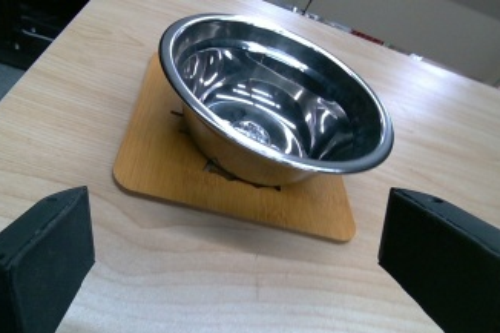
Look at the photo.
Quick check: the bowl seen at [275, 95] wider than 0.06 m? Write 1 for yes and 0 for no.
1
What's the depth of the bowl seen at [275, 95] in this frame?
about 237 mm
